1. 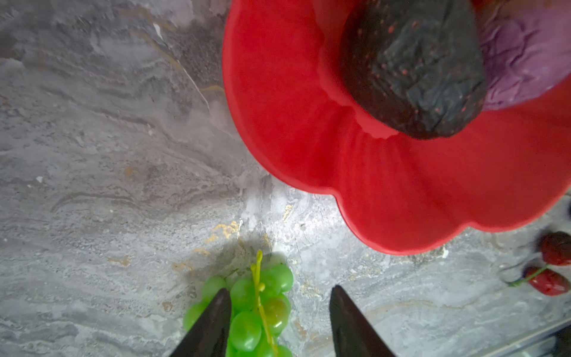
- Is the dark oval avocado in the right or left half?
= right
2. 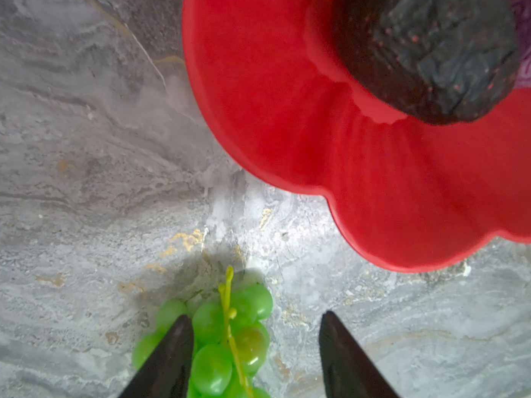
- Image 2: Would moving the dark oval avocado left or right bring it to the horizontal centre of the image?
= left
